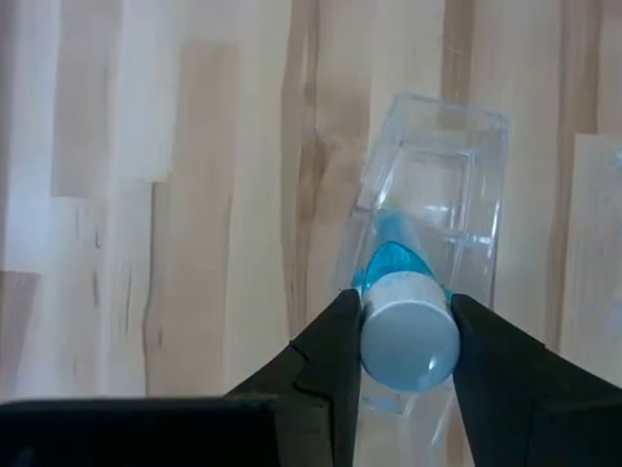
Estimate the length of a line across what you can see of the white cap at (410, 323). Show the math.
Actual size: about 2.8 cm
Edge pixels: (410, 271), (410, 391)
Apparent size = 391 - 271 = 120 px
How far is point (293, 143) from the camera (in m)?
0.259
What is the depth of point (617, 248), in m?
0.251
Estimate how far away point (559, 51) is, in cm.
25.7
